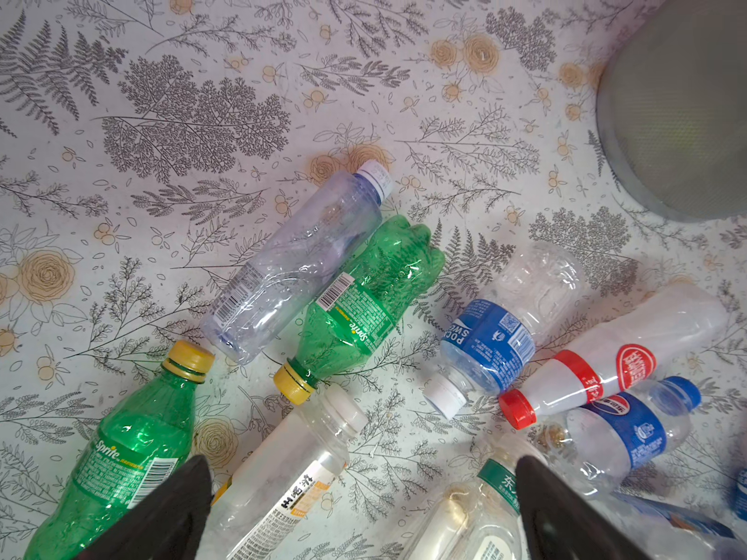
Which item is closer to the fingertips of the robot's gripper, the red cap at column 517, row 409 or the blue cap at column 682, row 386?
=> red cap
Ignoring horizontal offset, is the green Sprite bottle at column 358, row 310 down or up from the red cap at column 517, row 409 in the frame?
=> up
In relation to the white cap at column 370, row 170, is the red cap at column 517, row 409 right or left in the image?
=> right
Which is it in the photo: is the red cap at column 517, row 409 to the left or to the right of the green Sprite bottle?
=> right
